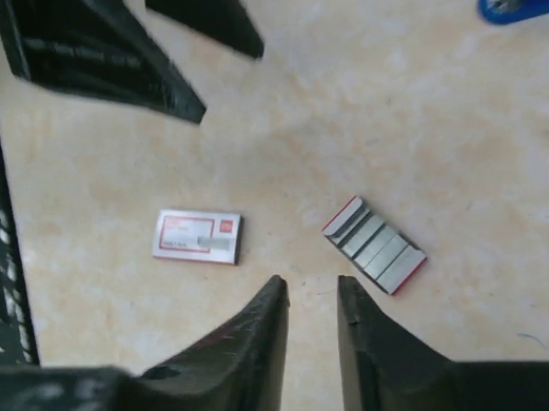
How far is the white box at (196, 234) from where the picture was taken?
35.5cm
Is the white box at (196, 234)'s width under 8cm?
Yes
